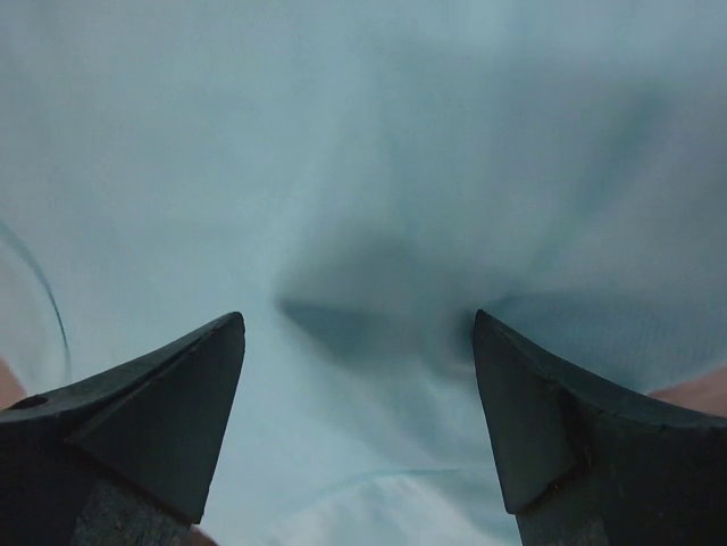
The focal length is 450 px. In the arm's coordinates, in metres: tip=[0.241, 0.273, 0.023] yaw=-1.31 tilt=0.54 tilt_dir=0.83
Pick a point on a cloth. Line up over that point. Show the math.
Cloth: at (349, 173)
Going straight down, the gripper lands at: (368, 308)
Gap right in the picture ≈ -0.006 m
Gap up in the picture ≈ 0.048 m
Picture right, in the arm's axes = (cos(yaw), sin(yaw)) = (cos(-1.31), sin(-1.31)) = (0.258, -0.966)
Picture up, in the arm's axes = (-sin(yaw), cos(yaw)) = (0.966, 0.258)
Move = gap right · picture right + gap up · picture up = -0.006 · (0.258, -0.966) + 0.048 · (0.966, 0.258) = (0.045, 0.018) m
Target = tip + move = (0.241, 0.273) + (0.045, 0.018) = (0.286, 0.291) m
Length of the move = √(0.045² + 0.018²) = 0.048 m
Lined up before the move (within 0.02 m)? 0.048 ≥ 0.02, so no
